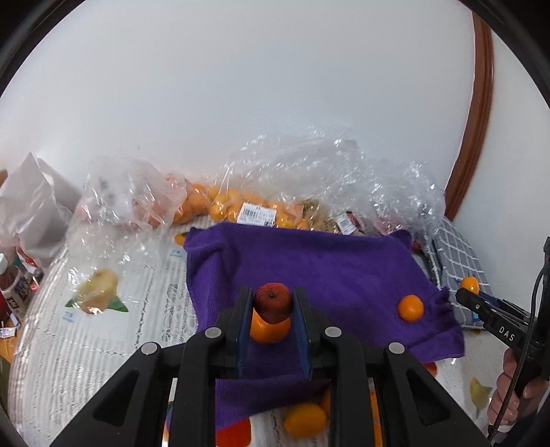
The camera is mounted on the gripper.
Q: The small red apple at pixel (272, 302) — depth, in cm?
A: 10.8 centimetres or so.
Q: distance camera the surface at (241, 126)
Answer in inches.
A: 13.8 inches from the camera.
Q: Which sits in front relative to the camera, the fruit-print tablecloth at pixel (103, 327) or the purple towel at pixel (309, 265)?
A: The closer one is the fruit-print tablecloth.
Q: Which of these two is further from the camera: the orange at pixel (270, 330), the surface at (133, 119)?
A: Looks like the surface at (133, 119).
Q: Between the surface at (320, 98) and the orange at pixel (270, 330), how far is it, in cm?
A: ~40.4 centimetres
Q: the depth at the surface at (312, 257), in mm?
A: Estimated at 314 millimetres.
